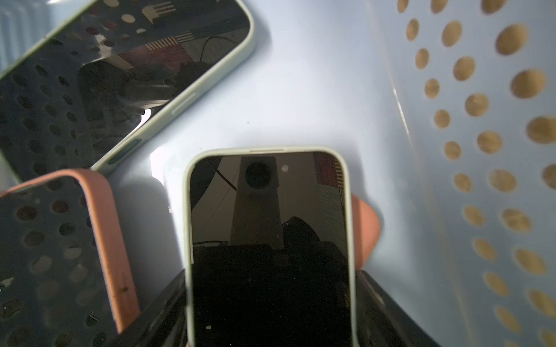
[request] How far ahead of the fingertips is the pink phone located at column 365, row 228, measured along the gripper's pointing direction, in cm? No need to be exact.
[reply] roughly 1 cm
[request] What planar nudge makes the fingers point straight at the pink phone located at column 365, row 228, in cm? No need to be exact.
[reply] right: 4 cm; up: 2 cm
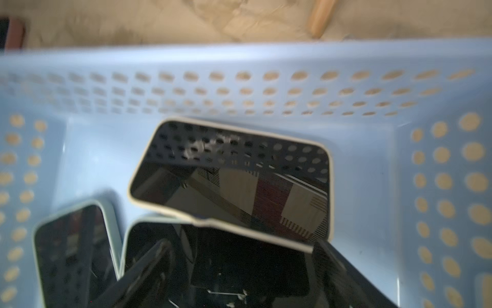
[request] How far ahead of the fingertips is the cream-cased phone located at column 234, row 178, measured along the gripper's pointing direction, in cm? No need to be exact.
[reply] roughly 5 cm
